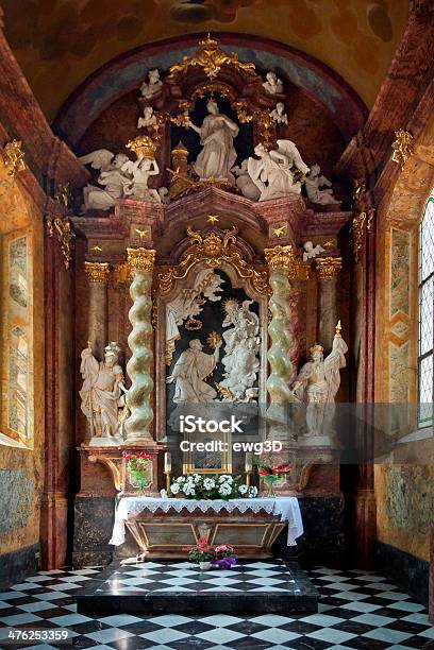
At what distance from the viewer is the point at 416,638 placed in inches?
324

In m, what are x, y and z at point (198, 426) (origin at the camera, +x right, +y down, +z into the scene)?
(-0.27, 1.48, 13.32)

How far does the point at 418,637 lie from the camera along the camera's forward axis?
8258 millimetres

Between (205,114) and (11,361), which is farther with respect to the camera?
(205,114)

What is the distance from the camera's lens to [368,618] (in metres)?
9.04

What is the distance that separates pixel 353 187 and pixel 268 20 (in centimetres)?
278

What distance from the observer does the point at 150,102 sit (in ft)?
46.0

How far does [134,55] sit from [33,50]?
2013 millimetres

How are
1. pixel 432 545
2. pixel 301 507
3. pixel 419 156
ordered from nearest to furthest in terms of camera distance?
pixel 432 545, pixel 419 156, pixel 301 507

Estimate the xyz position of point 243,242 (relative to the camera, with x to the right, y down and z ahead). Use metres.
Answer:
(0.39, -1.23, 13.63)

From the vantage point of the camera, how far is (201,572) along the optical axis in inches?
407

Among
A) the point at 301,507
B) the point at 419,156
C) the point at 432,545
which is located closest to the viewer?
the point at 432,545

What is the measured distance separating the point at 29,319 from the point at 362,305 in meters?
4.60

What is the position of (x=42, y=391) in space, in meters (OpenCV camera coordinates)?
(-2.39, 0.91, 12.47)

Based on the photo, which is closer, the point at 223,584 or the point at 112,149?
the point at 223,584

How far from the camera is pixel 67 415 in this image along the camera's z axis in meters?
13.2

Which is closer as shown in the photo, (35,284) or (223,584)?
(223,584)

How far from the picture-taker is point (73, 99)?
45.0 feet

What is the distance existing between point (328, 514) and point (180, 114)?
21.0ft

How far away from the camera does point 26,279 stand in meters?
12.1

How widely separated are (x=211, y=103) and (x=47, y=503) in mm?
6389

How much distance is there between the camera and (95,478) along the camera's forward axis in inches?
515

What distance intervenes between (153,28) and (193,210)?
2.84m
